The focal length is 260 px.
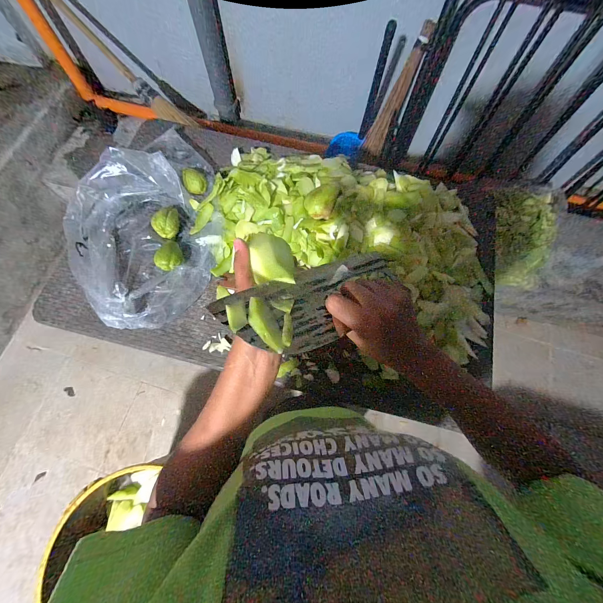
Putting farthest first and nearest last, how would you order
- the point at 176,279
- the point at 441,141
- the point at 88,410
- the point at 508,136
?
the point at 88,410 > the point at 441,141 > the point at 508,136 > the point at 176,279

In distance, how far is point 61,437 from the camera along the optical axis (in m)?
1.219

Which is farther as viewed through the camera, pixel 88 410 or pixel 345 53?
pixel 88 410

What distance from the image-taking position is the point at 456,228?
2.375ft

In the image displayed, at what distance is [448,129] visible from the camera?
3.608 ft

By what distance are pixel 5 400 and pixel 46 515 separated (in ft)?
1.855

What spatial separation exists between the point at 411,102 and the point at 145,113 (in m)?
1.316

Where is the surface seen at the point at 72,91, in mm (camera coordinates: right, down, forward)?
(-1139, -1045, 1309)

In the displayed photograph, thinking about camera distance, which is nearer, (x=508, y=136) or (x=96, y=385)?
(x=508, y=136)

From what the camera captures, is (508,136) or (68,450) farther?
(68,450)

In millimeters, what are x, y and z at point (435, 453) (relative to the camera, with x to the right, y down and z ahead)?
(119, 136, 235)

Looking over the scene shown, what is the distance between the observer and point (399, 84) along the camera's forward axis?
1.006 meters

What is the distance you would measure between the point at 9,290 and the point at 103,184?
3.733ft

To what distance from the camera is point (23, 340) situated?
132.4 centimetres

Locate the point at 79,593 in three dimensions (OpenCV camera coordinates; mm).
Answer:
(-164, 216, 195)

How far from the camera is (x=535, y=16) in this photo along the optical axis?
78.3 centimetres

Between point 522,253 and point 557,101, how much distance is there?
0.527 meters

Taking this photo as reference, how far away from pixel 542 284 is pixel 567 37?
3.021ft

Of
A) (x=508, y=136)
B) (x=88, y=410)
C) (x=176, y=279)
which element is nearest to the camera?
(x=176, y=279)

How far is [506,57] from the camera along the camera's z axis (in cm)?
88.0

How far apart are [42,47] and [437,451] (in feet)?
6.862

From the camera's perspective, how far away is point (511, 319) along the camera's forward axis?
1433 mm

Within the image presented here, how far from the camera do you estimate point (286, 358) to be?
0.675m
